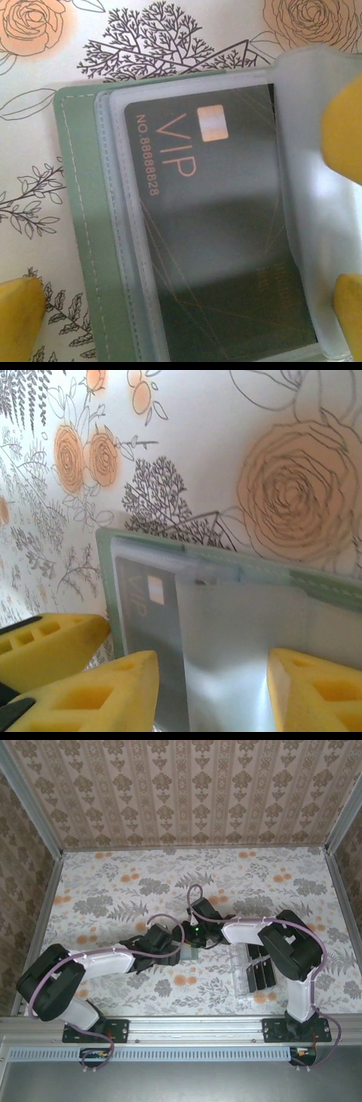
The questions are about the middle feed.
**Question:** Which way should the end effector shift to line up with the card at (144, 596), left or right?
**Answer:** left

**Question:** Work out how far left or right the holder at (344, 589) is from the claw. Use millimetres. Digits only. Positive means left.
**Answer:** -34

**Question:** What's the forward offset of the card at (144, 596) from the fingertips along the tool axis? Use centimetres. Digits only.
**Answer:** 3.9

